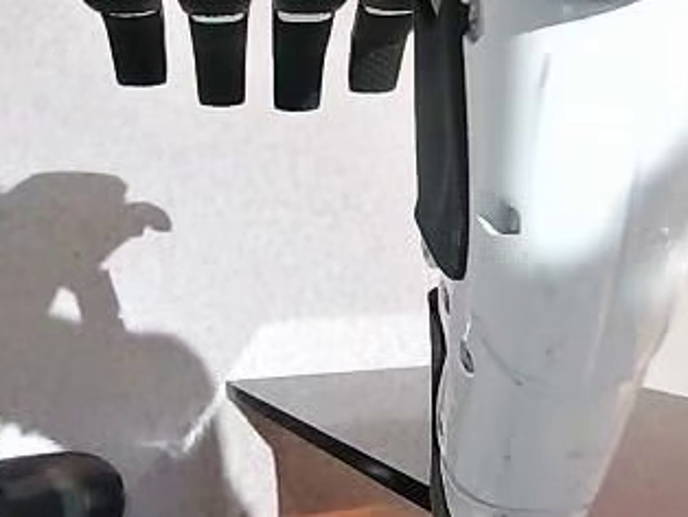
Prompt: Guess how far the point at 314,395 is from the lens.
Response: 48.4 cm.

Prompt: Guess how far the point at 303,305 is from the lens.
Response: 57.2 cm.

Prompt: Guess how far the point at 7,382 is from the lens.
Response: 46.3 cm.

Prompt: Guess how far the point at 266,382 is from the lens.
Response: 52.8 cm.

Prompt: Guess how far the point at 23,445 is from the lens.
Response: 46.2 cm.

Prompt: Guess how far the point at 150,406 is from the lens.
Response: 50.4 cm.

